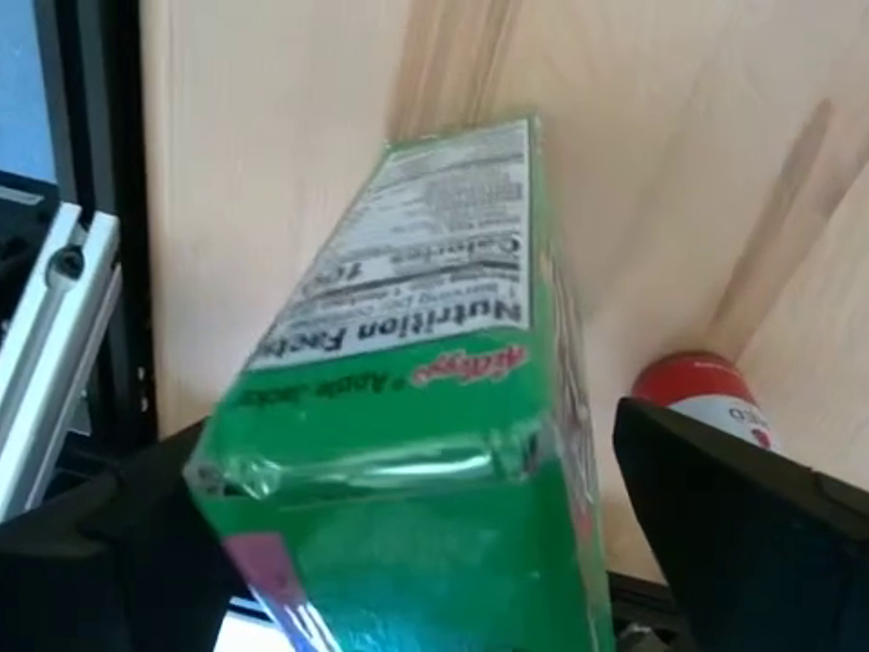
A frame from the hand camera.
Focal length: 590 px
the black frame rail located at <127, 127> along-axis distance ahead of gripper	8.9 cm.
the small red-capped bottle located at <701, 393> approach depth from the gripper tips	5.1 cm.
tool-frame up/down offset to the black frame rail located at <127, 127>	4.9 cm up.
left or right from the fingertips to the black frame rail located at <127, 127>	Left.
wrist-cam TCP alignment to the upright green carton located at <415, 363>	0.8 cm left, 2.9 cm up.
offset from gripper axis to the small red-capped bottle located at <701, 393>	7.6 cm right, 2.1 cm down.
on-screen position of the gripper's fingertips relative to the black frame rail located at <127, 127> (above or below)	Below.
